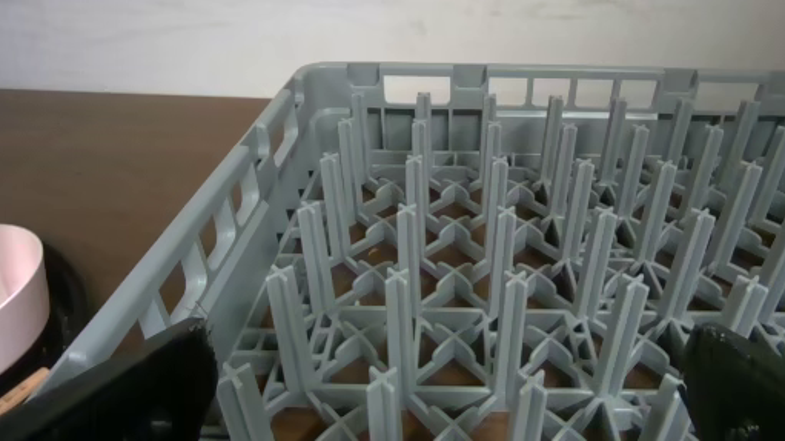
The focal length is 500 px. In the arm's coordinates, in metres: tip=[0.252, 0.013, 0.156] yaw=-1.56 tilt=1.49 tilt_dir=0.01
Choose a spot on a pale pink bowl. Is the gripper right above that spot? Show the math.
Pale pink bowl: at (2, 335)
Where the gripper would land: below the image
Offset right in the image ≈ -0.243 m
Offset up in the image ≈ 0.122 m
Image right, in the arm's axes = (cos(yaw), sin(yaw)) = (cos(-1.56), sin(-1.56)) = (0.011, -1.000)
Image up, in the arm's axes = (-sin(yaw), cos(yaw)) = (1.000, 0.011)
Move = offset right × image right + offset up × image up = -0.243 × (0.011, -1.000) + 0.122 × (1.000, 0.011) = (0.119, 0.244) m
New position = tip + move = (0.252, 0.013) + (0.119, 0.244) = (0.371, 0.257) m
Length of the move = √(0.119² + 0.244²) = 0.271 m
Lined up (within 0.02 m)? 0.271 ≥ 0.02, so no
